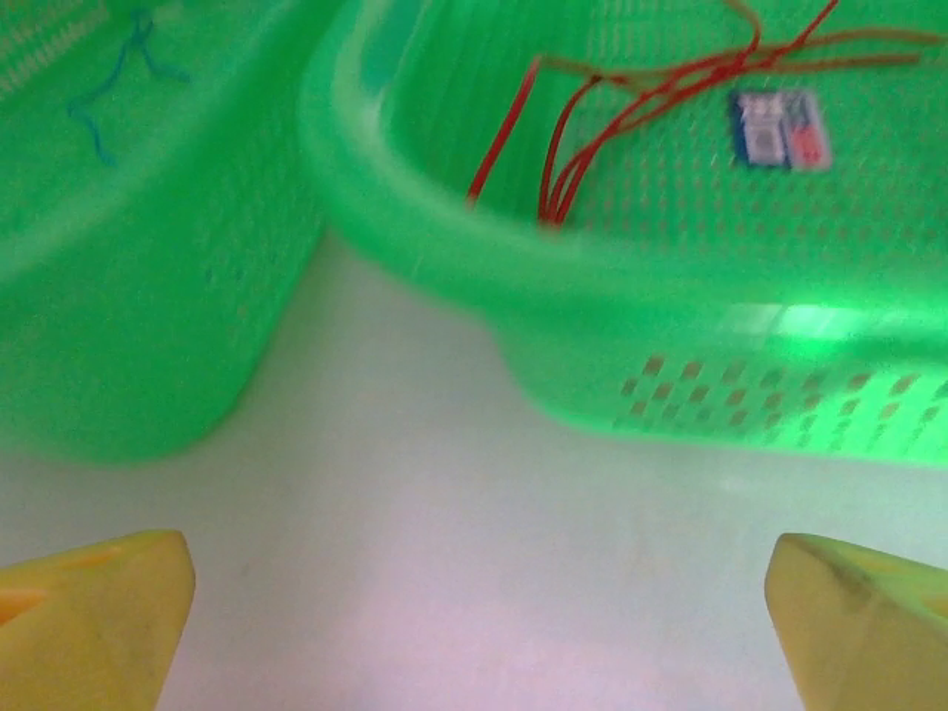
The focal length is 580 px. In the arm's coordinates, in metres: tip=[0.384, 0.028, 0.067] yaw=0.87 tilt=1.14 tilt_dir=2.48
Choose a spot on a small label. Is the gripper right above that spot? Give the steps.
Small label: pixel (773, 129)
Spot straight below the gripper: (497, 641)
Error right in the picture: about 0.116 m
Error up in the picture: about 0.185 m
Picture right, in the arm's axes = (cos(yaw), sin(yaw)) = (cos(0.87), sin(0.87)) = (0.645, 0.764)
Picture up, in the arm's axes = (-sin(yaw), cos(yaw)) = (-0.764, 0.645)
Move = error right * picture right + error up * picture up = 0.116 * (0.645, 0.764) + 0.185 * (-0.764, 0.645) = (-0.067, 0.208) m
New position = tip + move = (0.384, 0.028) + (-0.067, 0.208) = (0.317, 0.236) m
Length of the move = sqrt((-0.067)^2 + 0.208^2) = 0.219 m
Lined up (within 0.02 m)? 0.219 >= 0.02, so no
